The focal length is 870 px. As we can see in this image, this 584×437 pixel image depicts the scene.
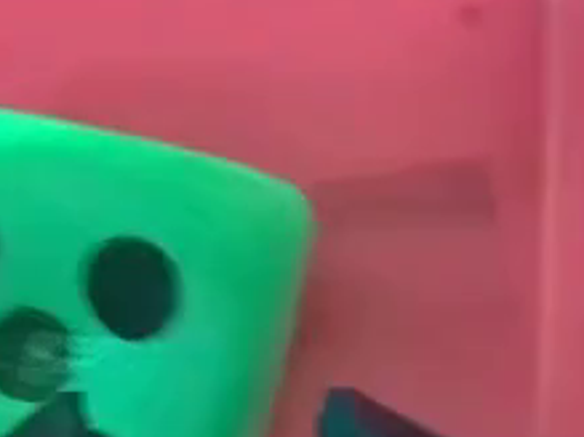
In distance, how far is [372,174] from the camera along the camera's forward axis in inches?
8.54

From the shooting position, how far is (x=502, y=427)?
0.684 ft

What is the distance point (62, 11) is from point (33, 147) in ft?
0.29

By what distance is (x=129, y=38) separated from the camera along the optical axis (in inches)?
8.78

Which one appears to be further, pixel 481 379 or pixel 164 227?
pixel 481 379

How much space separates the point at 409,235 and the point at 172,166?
0.264 feet

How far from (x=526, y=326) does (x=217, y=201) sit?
0.307ft

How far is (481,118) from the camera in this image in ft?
0.70

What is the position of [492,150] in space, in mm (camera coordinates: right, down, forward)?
(45, -15, 214)

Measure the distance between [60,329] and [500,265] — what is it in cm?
11.1

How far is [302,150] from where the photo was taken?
218 millimetres

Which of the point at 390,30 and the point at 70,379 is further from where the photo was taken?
the point at 390,30

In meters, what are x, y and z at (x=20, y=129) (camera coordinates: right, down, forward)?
(-0.048, -0.016, 0.149)

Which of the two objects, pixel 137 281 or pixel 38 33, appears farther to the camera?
pixel 38 33

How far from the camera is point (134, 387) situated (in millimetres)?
144

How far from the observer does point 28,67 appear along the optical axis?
225 mm

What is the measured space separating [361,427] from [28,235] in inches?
2.96

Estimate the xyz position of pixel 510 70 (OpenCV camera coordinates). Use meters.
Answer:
(0.049, -0.033, 0.215)

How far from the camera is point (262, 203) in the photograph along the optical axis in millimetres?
158

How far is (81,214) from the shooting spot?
0.475 feet
